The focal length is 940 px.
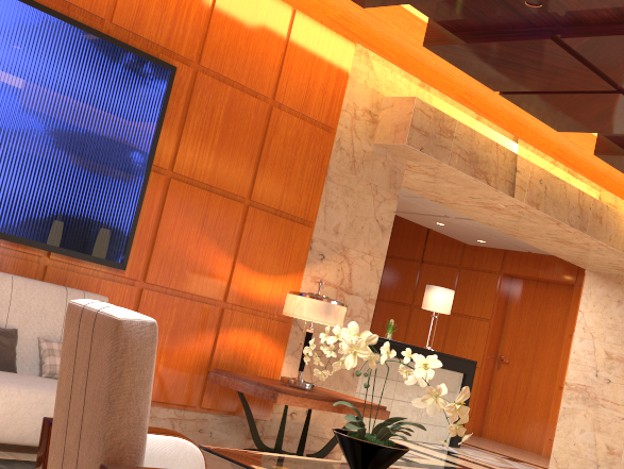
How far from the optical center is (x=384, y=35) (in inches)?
323

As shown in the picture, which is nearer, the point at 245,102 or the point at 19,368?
the point at 19,368

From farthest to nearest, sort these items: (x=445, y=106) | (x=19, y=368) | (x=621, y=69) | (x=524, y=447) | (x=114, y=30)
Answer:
(x=524, y=447)
(x=445, y=106)
(x=621, y=69)
(x=114, y=30)
(x=19, y=368)

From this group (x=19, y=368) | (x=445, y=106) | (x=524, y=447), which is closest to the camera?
(x=19, y=368)

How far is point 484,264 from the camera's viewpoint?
16004mm

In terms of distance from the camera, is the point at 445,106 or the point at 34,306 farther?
the point at 445,106

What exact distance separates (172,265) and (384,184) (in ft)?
8.14

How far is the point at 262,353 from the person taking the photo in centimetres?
745

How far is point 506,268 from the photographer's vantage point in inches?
619

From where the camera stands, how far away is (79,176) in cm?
598

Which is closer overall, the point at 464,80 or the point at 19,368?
the point at 19,368

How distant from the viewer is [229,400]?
23.7ft

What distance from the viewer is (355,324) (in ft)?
13.3

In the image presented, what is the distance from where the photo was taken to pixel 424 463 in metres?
9.77

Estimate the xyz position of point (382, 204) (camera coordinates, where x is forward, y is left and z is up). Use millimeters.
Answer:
(8434, -620, 267)

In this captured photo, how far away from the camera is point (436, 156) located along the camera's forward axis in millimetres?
8355

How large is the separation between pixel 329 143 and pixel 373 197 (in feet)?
2.66

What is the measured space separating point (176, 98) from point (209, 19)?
654 millimetres

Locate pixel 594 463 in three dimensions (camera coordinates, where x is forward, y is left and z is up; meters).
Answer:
(12.73, -3.68, -2.98)

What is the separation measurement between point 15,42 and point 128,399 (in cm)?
372

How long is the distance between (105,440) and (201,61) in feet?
15.2

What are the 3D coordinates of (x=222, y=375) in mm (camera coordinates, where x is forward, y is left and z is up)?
(6731, 639, -1006)

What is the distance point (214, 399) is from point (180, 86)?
2355 mm
